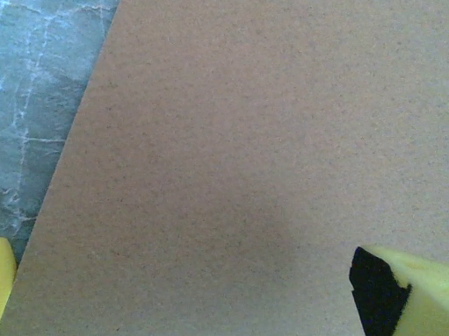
Q1. Fingertips to the plain brown board seen at (266, 127): how far? I need it in centimetres. Roughly is fine. Leave out the unit.
A1. 5

